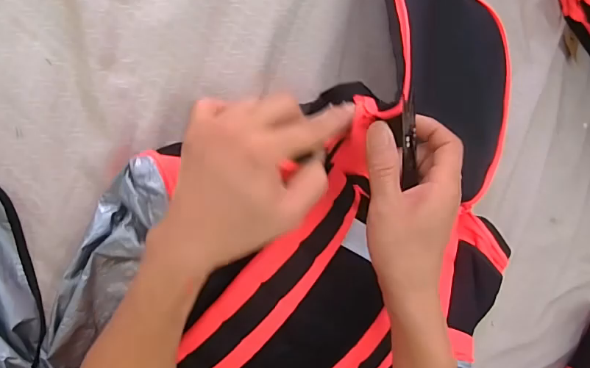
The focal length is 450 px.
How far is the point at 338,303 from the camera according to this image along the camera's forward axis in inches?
16.91

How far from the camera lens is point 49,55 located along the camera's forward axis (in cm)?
34.0

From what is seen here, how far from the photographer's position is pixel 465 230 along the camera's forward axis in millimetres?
550

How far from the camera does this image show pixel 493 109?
53.2 centimetres

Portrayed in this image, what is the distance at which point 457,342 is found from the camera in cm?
50.2

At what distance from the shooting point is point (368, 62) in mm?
469

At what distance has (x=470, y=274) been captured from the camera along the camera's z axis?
0.534 metres

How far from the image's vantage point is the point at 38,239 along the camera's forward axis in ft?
1.179

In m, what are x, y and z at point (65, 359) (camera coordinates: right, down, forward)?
(-0.212, 0.172, 0.362)

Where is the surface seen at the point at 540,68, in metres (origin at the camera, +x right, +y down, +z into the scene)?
(0.385, -0.170, 0.611)

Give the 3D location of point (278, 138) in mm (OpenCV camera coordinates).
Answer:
(-11, -30, 298)

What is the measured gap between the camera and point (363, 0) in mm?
458
